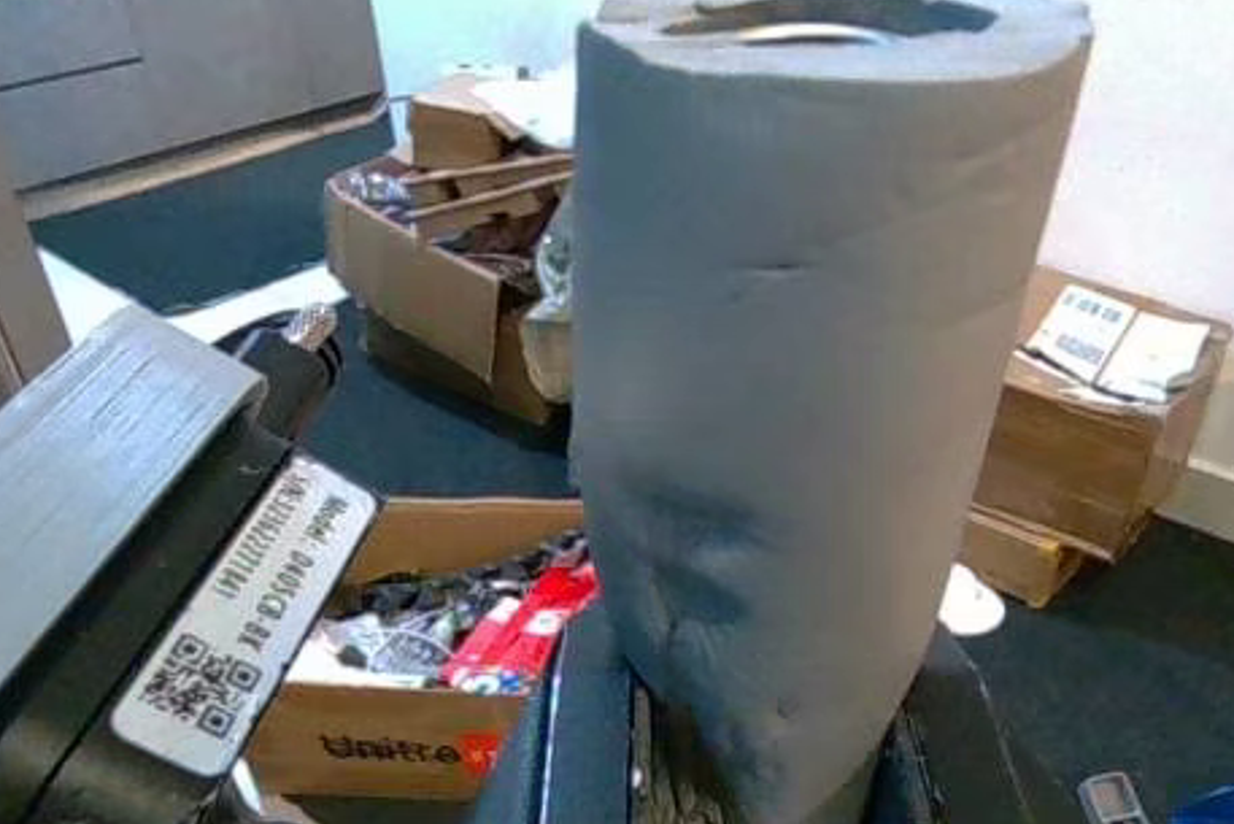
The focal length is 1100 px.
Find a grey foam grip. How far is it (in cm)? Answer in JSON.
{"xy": [819, 163], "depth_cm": 5.4}
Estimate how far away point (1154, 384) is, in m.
1.338
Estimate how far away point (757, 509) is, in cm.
6.4
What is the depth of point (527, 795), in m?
0.071
